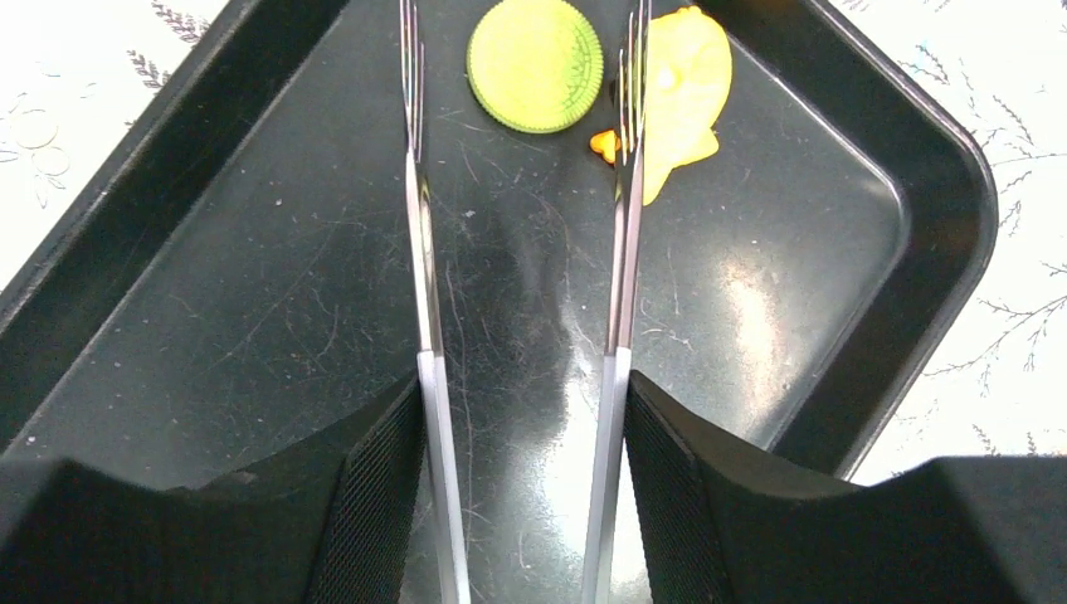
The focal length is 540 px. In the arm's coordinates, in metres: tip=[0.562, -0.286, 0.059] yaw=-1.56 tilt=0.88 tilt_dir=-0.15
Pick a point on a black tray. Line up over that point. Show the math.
Black tray: at (209, 307)
Going straight down, the gripper lands at: (509, 361)
Error right in the image ~ -0.095 m
Error up in the image ~ 0.018 m
Image right, in the arm's axes = (cos(yaw), sin(yaw)) = (cos(-1.56), sin(-1.56)) = (0.011, -1.000)
Image up, in the arm's axes = (-sin(yaw), cos(yaw)) = (1.000, 0.011)
Move = error right * image right + error up * image up = -0.095 * (0.011, -1.000) + 0.018 * (1.000, 0.011) = (0.017, 0.095) m
Goal = tip + move = (0.562, -0.286) + (0.017, 0.095) = (0.579, -0.191) m
Distance to move = sqrt(0.017**2 + 0.095**2) = 0.097 m
Lined up to begin with (within 0.02 m)? 0.097 >= 0.02, so no
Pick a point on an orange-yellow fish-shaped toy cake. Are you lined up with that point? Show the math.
Orange-yellow fish-shaped toy cake: at (691, 62)
Going straight down, the gripper lands at: (509, 361)
Error right in the image ~ 0.056 m
Error up in the image ~ 0.097 m
Image right, in the arm's axes = (cos(yaw), sin(yaw)) = (cos(-1.56), sin(-1.56)) = (0.011, -1.000)
Image up, in the arm's axes = (-sin(yaw), cos(yaw)) = (1.000, 0.011)
Move = error right * image right + error up * image up = 0.056 * (0.011, -1.000) + 0.097 * (1.000, 0.011) = (0.098, -0.055) m
Goal = tip + move = (0.562, -0.286) + (0.098, -0.055) = (0.660, -0.341) m
Distance to move = sqrt(0.098**2 + (-0.055)**2) = 0.112 m
Lined up (within 0.02 m)? 0.112 >= 0.02, so no
